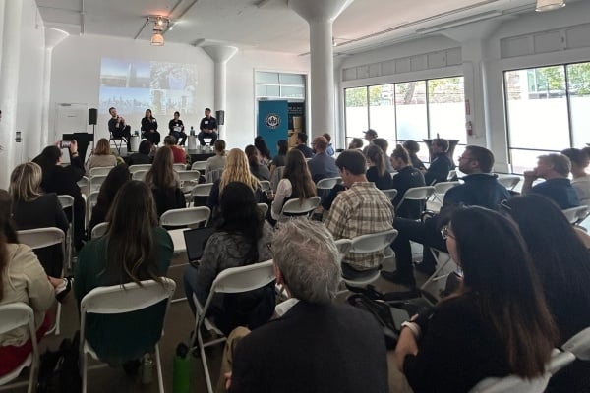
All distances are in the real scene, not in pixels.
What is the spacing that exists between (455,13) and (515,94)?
9.43 feet

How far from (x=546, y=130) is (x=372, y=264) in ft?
31.2

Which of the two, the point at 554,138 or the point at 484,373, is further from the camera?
the point at 554,138

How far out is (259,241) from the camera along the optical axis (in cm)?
212

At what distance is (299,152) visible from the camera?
4.20 m

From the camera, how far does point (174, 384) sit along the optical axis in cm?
200

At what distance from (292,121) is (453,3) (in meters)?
7.75

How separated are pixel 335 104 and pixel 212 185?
41.7ft

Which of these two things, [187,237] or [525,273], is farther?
[187,237]

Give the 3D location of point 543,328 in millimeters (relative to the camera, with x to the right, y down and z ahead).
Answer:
(773, 412, 1151)

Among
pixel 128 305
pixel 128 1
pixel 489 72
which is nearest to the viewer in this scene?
pixel 128 305

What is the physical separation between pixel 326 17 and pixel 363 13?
67.0 inches

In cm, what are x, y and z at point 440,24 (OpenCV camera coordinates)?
(402, -478, 1026)

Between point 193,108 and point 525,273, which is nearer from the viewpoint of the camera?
point 525,273

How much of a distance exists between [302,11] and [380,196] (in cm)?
701

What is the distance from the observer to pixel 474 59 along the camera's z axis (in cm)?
1061

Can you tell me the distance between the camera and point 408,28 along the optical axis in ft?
36.1

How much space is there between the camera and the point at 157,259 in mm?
2068

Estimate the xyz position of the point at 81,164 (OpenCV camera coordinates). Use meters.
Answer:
(-3.72, -0.56, 6.44)

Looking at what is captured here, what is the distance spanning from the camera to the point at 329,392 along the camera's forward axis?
95 centimetres

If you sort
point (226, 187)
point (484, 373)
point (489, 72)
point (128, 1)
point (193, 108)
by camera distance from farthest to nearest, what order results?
point (193, 108), point (489, 72), point (128, 1), point (226, 187), point (484, 373)

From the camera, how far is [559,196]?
11.4 ft

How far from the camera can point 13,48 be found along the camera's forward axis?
572cm
